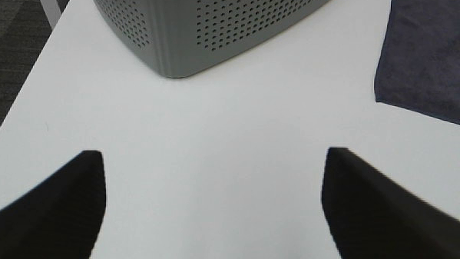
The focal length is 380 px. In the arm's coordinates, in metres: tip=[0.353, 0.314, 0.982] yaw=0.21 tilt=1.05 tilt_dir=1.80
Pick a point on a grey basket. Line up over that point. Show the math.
Grey basket: at (222, 8)
Going straight down, the gripper lands: below the picture
Offset right in the picture ≈ 0.010 m
Offset up in the picture ≈ 0.273 m
Picture right, in the arm's axes = (cos(yaw), sin(yaw)) = (cos(0.21), sin(0.21)) = (0.978, 0.208)
Picture up, in the arm's axes = (-sin(yaw), cos(yaw)) = (-0.208, 0.978)
Move = offset right · picture right + offset up · picture up = 0.010 · (0.978, 0.208) + 0.273 · (-0.208, 0.978) = (-0.047, 0.269) m
Target = tip + move = (0.353, 0.314) + (-0.047, 0.269) = (0.306, 0.583) m
Distance to move = √((-0.047)² + 0.269²) = 0.273 m
Lined up before moving (within 0.02 m)? 0.273 ≥ 0.02, so no
